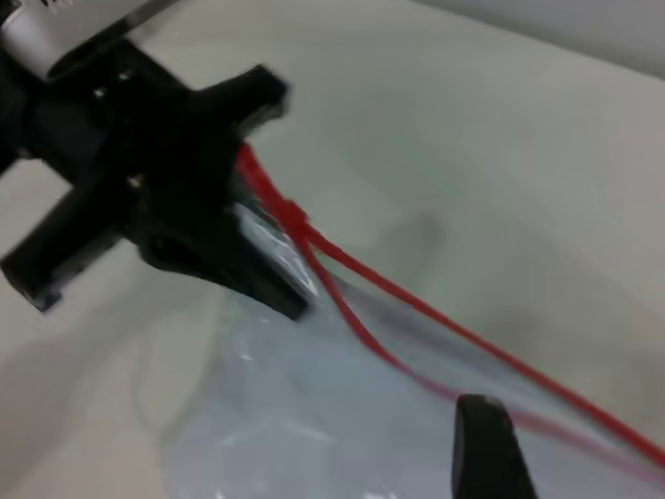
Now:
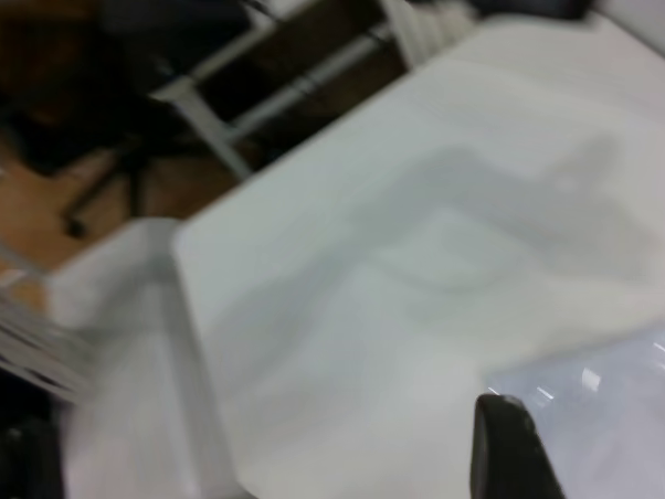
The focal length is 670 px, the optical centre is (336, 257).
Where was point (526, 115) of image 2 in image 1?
[235, 57]
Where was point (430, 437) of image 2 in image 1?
[120, 480]
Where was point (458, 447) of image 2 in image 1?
[155, 482]
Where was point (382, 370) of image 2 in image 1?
[66, 403]
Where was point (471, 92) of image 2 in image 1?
[177, 50]
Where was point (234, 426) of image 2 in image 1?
out of view
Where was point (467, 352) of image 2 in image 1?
[169, 347]
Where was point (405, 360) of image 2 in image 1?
[95, 381]
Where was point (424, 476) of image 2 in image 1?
out of view
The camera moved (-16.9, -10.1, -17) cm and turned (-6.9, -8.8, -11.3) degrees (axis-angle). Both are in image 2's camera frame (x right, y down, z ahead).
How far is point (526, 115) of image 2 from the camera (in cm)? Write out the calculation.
In image 1: (235, 57)
Lens distortion: small
Without the rotation = (235, 57) rotated by (6.9, 8.8, 11.3) degrees = (387, -39)
Parallax in y = -39 - 115 = -154 px
Pixels from centre = -39 - 257 = -296 px
Depth = (focal length * move down - pixels from centre * move ahead) / parallax = (670 * (-10.1) - (-296) * (-17)) / (-154) = (-6767 - 5032) / (-154) = -11799 / (-154) = 76.6 cm
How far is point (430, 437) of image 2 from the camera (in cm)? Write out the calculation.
In image 1: (120, 480)
Lens distortion: small
Without the rotation = (120, 480) rotated by (6.9, 8.8, 11.3) degrees = (204, 354)
Parallax in x = 204 - 430 = -226 px
Pixels from centre = 204 - 336 = -132 px
Depth = (focal length * move right - pixels from centre * move ahead) / parallax = (670 * (-16.9) - (-132) * (-17)) / (-226) = (-11323 - 2244) / (-226) = -13567 / (-226) = 60.0 cm
